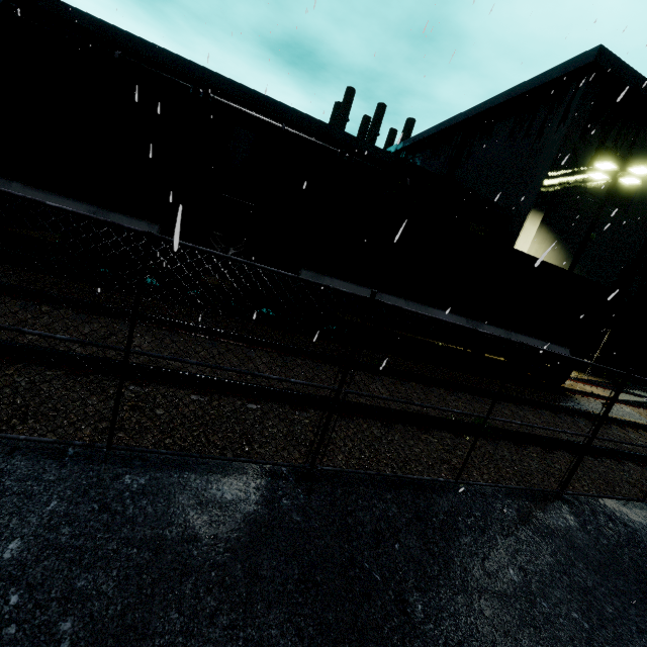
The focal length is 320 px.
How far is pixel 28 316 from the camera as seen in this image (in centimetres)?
493

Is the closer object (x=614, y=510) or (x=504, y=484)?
(x=504, y=484)

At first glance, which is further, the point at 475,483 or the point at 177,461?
the point at 475,483

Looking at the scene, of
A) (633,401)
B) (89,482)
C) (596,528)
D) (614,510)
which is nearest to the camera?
(89,482)

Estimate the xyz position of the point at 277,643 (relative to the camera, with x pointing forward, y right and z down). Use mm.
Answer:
(2246, -319, 2222)

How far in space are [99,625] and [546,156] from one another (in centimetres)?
2373

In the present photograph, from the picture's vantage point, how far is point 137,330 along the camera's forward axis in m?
5.70

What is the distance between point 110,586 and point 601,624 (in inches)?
189

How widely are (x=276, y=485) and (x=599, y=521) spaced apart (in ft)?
16.8

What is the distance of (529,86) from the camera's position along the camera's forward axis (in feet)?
63.8

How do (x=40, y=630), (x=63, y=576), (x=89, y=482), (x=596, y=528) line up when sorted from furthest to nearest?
1. (x=596, y=528)
2. (x=89, y=482)
3. (x=63, y=576)
4. (x=40, y=630)

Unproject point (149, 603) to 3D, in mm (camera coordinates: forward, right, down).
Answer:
(2170, -1170, 1875)

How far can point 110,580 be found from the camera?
219 cm

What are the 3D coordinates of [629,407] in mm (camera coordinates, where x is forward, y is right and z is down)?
(13633, 12887, 3557)

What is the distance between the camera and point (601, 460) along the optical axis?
21.8ft

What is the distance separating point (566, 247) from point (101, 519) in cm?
2493

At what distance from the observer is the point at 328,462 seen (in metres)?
3.99

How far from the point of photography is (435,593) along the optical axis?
3.19 m

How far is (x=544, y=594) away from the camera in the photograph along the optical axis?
3592mm

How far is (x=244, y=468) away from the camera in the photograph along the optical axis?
354cm

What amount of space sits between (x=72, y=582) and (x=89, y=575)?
3.6 inches

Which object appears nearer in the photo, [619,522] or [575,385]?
[619,522]

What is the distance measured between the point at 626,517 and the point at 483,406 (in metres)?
2.95
